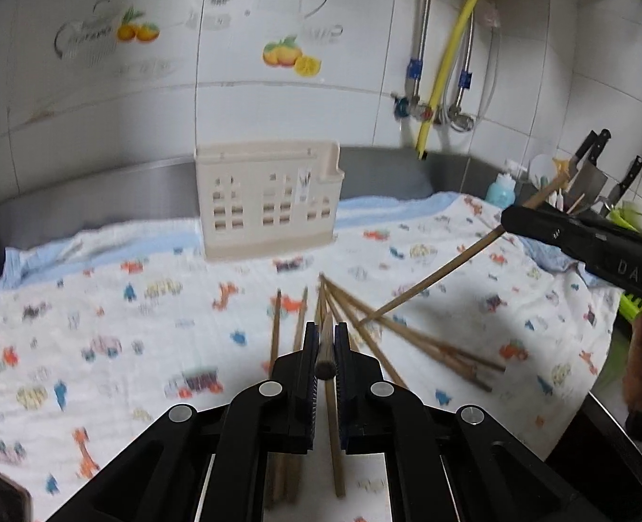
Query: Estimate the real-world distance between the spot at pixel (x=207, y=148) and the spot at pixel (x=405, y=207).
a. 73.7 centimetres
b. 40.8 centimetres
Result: b
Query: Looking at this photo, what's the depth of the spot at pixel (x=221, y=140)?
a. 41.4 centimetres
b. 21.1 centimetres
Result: a
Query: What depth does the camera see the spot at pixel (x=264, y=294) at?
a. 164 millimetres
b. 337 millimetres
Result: b
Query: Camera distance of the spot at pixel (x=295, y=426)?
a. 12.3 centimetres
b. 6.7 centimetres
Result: b
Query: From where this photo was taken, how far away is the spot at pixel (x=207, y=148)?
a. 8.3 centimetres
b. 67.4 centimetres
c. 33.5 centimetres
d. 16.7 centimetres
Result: c
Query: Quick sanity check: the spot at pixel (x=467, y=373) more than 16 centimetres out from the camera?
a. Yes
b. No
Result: a
